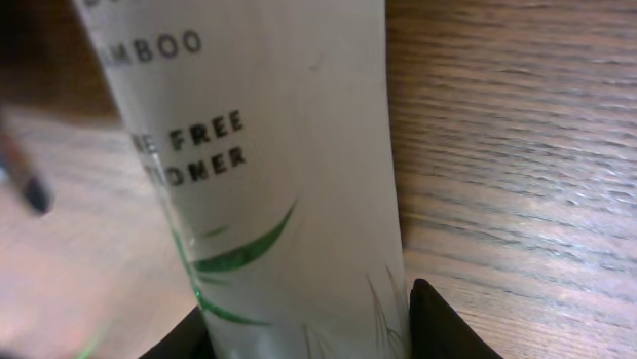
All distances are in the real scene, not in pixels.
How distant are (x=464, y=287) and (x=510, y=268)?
1.5 centimetres

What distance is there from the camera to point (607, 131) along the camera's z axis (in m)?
0.068

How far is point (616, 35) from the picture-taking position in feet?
0.194

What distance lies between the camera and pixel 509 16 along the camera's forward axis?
6.2cm

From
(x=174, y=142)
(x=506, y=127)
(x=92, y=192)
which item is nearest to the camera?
(x=174, y=142)

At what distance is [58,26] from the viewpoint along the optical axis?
3.61 inches

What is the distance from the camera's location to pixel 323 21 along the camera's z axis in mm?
61

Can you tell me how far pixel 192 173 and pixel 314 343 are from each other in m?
0.041

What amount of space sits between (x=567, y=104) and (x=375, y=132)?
0.129 feet

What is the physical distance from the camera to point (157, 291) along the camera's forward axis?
0.555ft

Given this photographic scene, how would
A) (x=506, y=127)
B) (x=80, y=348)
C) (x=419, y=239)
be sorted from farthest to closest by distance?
1. (x=80, y=348)
2. (x=419, y=239)
3. (x=506, y=127)

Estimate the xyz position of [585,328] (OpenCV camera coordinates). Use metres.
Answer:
(0.080, 0.045, 0.100)

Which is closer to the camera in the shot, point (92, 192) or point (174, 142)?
point (174, 142)

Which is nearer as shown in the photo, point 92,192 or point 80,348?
point 92,192

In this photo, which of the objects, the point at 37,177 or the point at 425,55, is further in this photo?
the point at 37,177

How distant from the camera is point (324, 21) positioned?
0.202 feet

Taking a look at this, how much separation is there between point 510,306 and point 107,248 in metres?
0.170

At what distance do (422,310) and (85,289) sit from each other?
20.7 cm

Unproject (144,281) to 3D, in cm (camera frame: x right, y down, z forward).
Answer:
(-8.8, 5.2, 16.8)

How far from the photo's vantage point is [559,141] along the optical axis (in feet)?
0.237

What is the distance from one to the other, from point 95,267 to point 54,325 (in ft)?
0.431

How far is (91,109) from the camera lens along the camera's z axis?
0.107 m

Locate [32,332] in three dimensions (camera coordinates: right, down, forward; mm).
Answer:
(-246, 131, 283)
